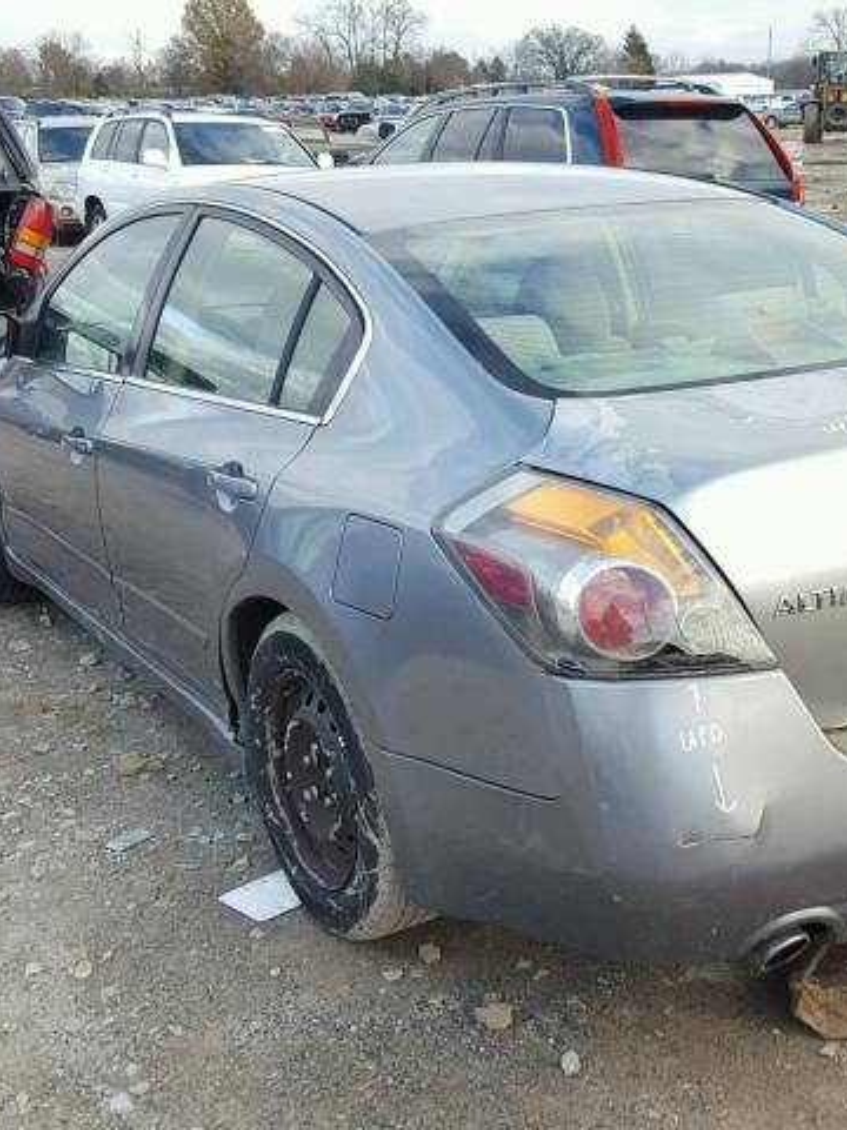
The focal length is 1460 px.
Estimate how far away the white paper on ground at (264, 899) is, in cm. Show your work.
Edge pixels: (223, 905), (287, 877)
Actual size ≈ 15.2 cm
Apparent size = sqrt((287 - 223)^2 + (905 - 877)^2) = 70 px
Depth = focal length * actual size / apparent size = 1460 * 15.2 / 70 = 317.0 cm
